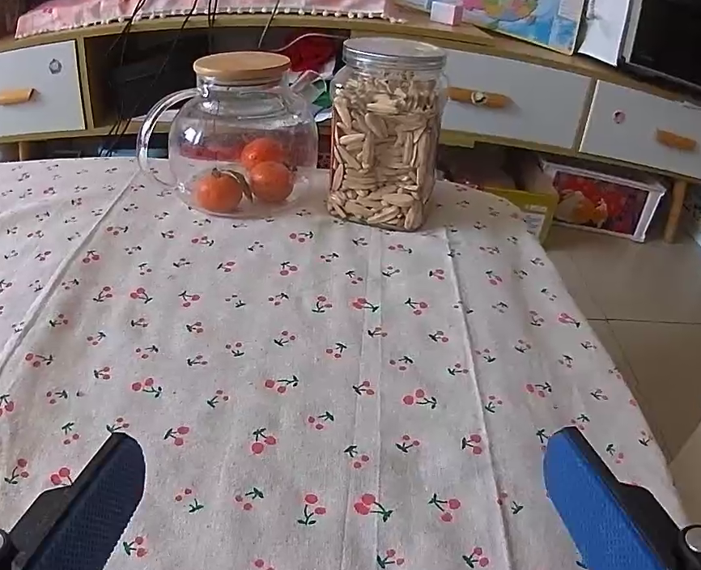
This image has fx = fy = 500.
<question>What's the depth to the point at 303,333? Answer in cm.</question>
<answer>31.3 centimeters, roughly.</answer>
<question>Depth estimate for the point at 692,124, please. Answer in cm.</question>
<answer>Maybe 88.4 centimeters.</answer>
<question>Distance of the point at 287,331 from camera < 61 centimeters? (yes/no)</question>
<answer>Yes.</answer>
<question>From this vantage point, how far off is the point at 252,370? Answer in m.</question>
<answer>About 0.286 meters from the camera.</answer>
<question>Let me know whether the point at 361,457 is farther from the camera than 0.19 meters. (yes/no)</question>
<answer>Yes.</answer>
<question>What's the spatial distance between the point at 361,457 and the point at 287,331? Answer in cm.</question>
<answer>Approximately 10.2 centimeters.</answer>
